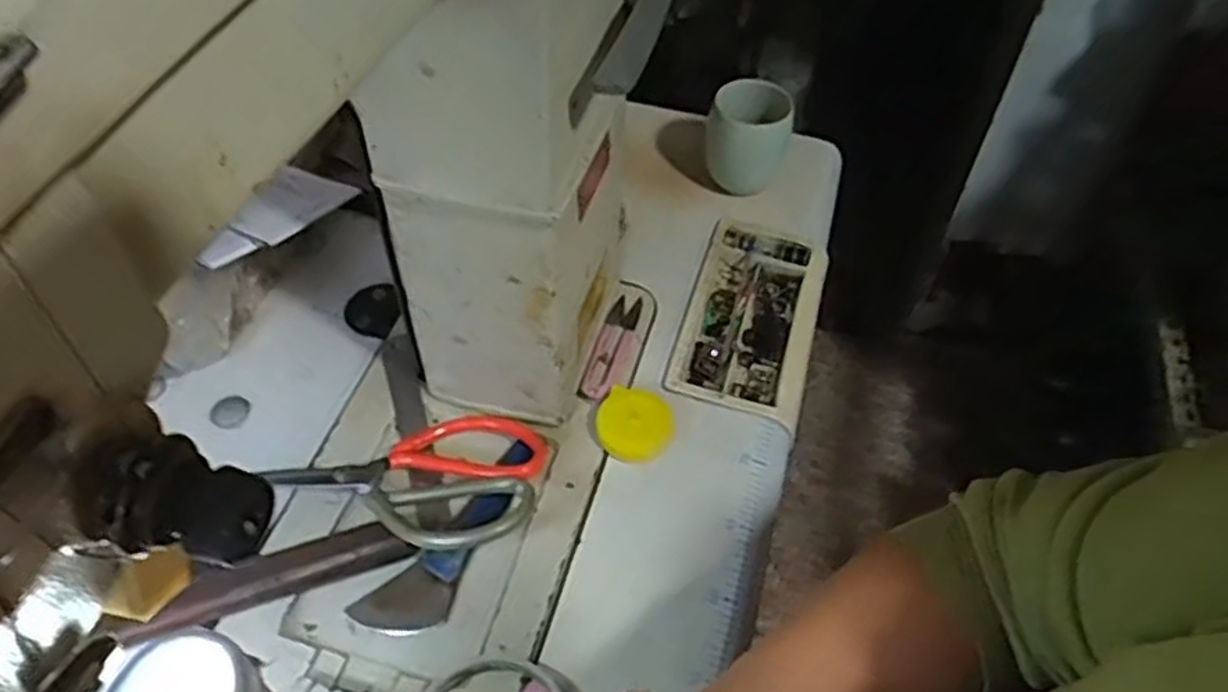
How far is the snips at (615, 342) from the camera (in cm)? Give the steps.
Edge pixels: (643, 294), (596, 401)
Real span across the line of sight ≈ 8.5 cm
Apparent span = sqrt((643 - 596)^2 + (401 - 294)^2) = 117 px
Focal length ≈ 850 px
Distance = focal length * real span / apparent span = 850 * 8.5 / 117 = 61.8 cm
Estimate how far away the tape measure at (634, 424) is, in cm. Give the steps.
Edge pixels: (593, 424), (675, 424)
Real span across the line of sight ≈ 5.5 cm
Apparent span = 675 - 593 = 82 px
Distance = focal length * real span / apparent span = 850 * 5.5 / 82 = 57.0 cm
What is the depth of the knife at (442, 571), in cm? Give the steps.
Edge pixels: (357, 624), (531, 452)
Real span across the line of sight ≈ 14.8 cm
Apparent span = sqrt((531 - 357)^2 + (624 - 452)^2) = 245 px
Distance = focal length * real span / apparent span = 850 * 14.8 / 245 = 51.3 cm
